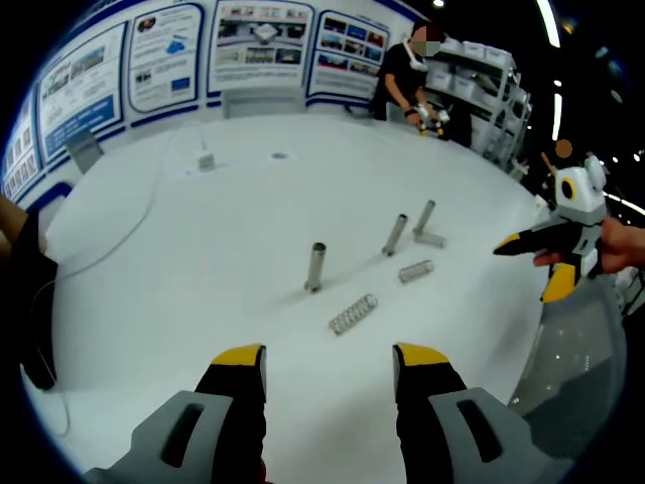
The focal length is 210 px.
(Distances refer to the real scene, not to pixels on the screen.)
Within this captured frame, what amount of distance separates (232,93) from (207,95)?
1106 mm

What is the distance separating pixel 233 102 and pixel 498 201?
1.139m

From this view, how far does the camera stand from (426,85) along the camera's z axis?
1713 millimetres

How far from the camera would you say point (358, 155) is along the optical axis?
52.7 cm

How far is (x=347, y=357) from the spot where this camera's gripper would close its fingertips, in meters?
0.063

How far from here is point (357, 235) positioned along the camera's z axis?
0.284m

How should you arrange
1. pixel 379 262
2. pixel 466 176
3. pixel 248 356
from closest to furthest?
pixel 248 356 → pixel 379 262 → pixel 466 176

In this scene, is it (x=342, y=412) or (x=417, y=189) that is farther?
(x=417, y=189)

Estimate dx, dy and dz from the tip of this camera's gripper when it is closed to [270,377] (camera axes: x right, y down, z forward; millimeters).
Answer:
(-47, 45, 27)

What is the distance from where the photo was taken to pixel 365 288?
22.2 cm

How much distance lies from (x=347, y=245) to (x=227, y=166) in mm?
310

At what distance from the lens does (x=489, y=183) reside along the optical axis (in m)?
0.676

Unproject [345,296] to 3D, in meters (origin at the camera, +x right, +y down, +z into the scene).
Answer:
(0.019, 0.050, 0.211)

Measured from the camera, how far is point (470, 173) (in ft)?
2.232

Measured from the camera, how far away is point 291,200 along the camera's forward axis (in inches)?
12.73

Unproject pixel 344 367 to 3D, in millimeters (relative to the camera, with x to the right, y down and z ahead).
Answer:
(15, 101, 158)

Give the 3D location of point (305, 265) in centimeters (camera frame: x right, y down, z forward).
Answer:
(-2.2, 2.1, 23.4)

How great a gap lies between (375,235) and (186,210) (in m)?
0.283

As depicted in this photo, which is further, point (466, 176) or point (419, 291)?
point (466, 176)

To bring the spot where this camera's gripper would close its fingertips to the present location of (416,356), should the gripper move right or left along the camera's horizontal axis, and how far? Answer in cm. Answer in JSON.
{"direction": "right", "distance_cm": 4.0}

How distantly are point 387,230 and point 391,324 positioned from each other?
150mm

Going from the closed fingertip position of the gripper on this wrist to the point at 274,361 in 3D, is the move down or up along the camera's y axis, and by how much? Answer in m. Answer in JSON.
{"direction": "down", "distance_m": 0.035}

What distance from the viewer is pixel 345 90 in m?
1.947

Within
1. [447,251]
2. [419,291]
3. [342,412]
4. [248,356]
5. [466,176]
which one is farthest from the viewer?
[466,176]

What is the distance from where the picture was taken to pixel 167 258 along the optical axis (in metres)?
0.206

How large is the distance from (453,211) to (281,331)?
40.4 centimetres

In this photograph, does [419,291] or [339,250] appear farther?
[339,250]
